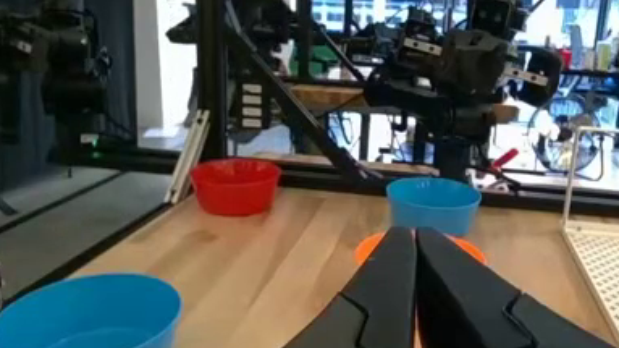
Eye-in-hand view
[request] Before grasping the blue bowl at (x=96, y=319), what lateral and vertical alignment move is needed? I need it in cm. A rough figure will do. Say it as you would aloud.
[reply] twenty-three centimetres left and twenty centimetres down
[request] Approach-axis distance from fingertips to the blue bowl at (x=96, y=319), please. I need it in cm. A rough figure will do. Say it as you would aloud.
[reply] twenty-four centimetres
